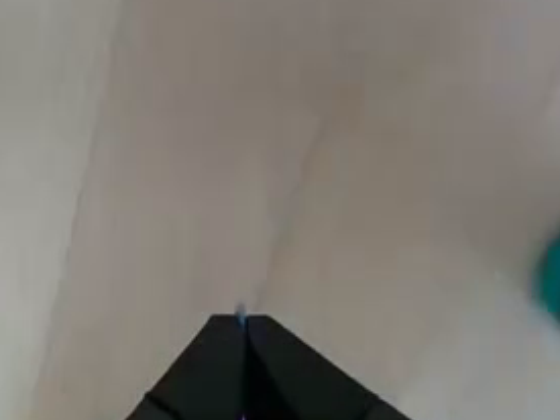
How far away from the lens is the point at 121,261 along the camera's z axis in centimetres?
15.1

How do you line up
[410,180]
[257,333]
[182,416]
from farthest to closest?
[410,180] → [257,333] → [182,416]

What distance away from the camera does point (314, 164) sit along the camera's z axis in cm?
15.3

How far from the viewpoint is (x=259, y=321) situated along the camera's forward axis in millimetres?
105

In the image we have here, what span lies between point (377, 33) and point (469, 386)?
100mm

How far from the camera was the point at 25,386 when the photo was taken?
15.9 cm

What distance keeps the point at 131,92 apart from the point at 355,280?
0.07m

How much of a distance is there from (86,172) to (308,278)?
6.0 centimetres

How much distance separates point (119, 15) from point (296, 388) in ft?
0.28

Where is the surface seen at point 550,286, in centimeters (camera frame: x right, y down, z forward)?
(6.5, 1.9, 17.1)

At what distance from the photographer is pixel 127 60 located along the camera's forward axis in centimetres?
13.4

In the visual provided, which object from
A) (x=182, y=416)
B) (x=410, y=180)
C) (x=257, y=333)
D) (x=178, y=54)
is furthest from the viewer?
(x=410, y=180)

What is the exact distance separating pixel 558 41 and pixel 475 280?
0.06 metres

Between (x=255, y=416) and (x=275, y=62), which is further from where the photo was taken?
(x=275, y=62)

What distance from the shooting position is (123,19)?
13.1 cm

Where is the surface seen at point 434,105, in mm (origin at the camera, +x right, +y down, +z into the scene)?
(33, -23, 153)

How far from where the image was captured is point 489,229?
0.17 metres

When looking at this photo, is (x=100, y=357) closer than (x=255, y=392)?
No

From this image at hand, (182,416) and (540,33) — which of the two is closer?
(182,416)

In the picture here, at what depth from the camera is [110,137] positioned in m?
0.14

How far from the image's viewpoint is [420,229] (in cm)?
16.5

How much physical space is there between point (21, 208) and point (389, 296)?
92 millimetres

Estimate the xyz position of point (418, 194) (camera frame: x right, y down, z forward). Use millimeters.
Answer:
(31, -3, 161)
